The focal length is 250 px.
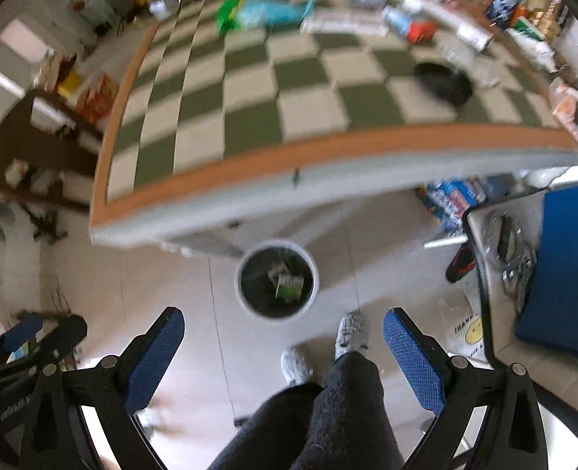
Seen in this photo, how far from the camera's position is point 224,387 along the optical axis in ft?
2.881

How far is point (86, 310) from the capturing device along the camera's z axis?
108.6cm

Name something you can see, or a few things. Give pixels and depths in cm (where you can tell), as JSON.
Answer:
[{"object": "slipper", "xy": [460, 261], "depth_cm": 80.5}, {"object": "blue chair", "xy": [563, 272]}]

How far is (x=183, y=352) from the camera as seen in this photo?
93.7 centimetres

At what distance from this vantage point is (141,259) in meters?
1.064

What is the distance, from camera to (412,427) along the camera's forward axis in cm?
70.6

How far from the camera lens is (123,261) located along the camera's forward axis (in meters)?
1.084

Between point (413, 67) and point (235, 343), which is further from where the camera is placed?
point (235, 343)

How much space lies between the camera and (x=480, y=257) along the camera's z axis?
0.452 metres

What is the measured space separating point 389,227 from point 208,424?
1205 mm

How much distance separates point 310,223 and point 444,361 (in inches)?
35.19

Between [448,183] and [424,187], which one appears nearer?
[448,183]

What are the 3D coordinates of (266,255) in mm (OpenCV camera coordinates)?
(-70, 66, 764)

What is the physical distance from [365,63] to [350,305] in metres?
0.794

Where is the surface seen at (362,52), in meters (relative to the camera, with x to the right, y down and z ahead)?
(0.114, -0.282, 0.285)

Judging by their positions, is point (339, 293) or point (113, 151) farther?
point (339, 293)

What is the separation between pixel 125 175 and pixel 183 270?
2.556 feet

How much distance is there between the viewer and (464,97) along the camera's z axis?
9.23 inches
